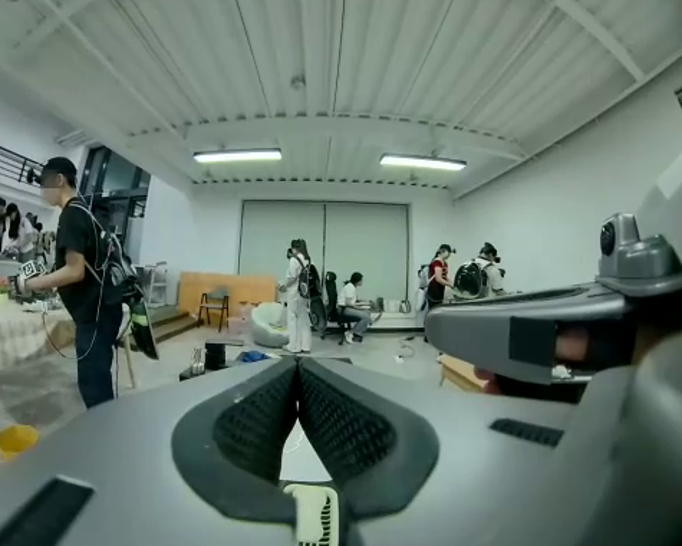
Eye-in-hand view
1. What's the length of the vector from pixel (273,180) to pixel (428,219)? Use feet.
My estimate is 11.9 feet.
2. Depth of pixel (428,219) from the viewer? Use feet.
Approximately 16.1 feet.
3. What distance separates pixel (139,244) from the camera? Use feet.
It's 12.7 feet away.
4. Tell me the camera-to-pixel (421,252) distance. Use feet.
About 16.1 feet from the camera.
